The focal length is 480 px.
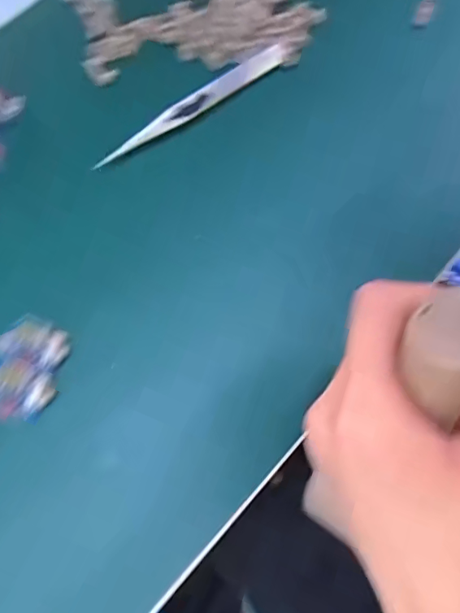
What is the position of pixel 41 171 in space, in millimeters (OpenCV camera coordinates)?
(-108, -78, 274)

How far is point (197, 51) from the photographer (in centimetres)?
28.8

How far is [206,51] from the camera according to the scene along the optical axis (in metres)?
0.288

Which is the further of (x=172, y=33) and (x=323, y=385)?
(x=323, y=385)

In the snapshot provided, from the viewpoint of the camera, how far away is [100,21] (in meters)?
0.290

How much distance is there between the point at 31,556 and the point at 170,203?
246 millimetres

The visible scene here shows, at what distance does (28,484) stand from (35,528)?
0.093 ft

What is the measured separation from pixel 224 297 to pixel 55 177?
18.4cm

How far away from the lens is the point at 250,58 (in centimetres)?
28.6

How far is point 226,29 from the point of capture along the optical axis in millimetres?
289

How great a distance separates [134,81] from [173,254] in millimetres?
123

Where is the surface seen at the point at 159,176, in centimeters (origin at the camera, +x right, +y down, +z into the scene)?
(-4.6, -8.4, 30.9)

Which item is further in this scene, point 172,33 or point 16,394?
point 172,33

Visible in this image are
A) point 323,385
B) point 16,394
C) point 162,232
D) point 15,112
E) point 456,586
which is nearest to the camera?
point 456,586

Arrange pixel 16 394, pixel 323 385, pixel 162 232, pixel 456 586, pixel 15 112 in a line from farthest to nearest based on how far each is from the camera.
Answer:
pixel 323 385 → pixel 162 232 → pixel 15 112 → pixel 16 394 → pixel 456 586

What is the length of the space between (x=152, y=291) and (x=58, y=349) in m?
0.143

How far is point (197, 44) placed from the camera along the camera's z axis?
28.8 cm

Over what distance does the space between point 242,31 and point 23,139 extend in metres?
0.146

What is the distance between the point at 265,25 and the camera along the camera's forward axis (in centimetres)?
29.1

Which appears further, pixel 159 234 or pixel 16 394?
pixel 159 234

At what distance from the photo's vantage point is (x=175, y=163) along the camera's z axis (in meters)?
0.308

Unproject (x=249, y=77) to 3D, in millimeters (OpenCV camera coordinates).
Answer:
(12, -136, 282)

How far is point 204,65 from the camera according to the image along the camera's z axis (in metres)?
0.288
